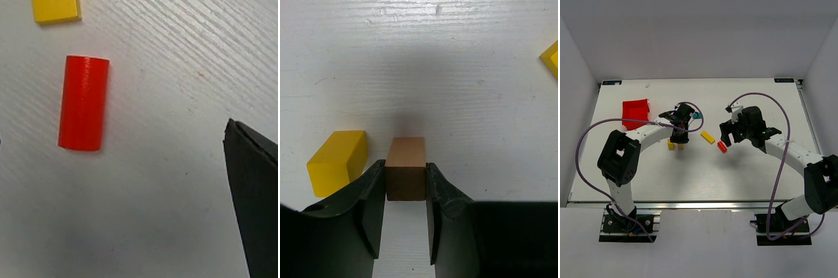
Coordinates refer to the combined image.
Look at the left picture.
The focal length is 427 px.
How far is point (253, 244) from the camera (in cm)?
11.6
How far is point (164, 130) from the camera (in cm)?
24.5
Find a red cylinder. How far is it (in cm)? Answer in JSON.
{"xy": [82, 102], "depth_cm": 22.9}
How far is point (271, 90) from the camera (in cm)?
24.1
